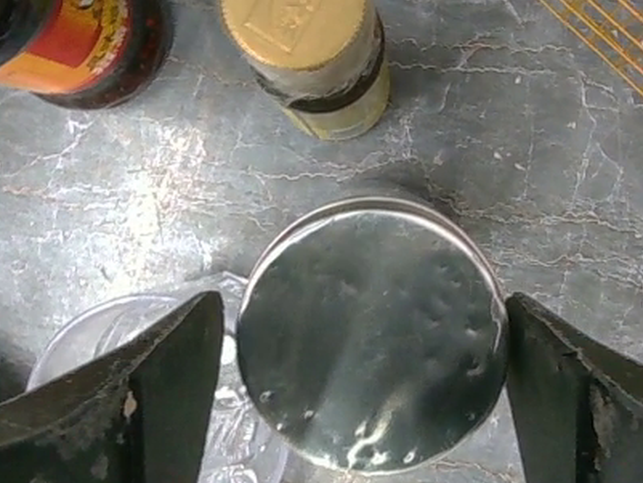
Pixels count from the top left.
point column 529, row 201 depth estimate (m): 0.27
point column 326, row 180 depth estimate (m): 0.27
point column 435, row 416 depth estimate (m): 0.13
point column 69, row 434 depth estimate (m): 0.08
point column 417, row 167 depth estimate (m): 0.27
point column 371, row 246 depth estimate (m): 0.12
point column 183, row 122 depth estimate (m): 0.27
